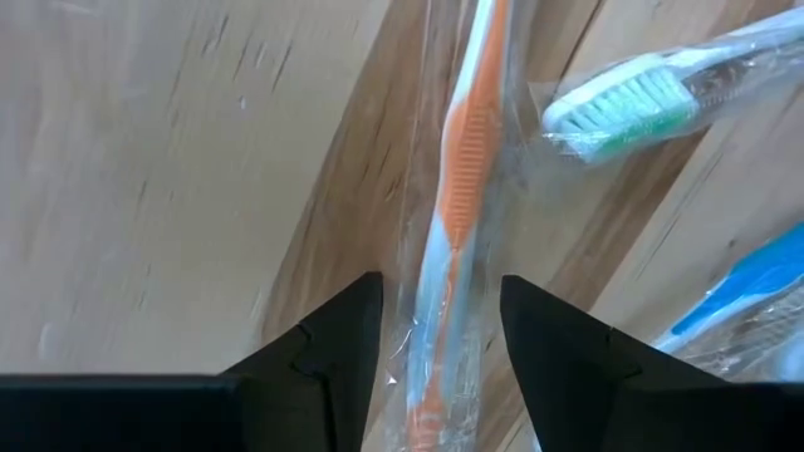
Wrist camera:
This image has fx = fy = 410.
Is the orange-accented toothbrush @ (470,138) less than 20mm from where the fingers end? No.
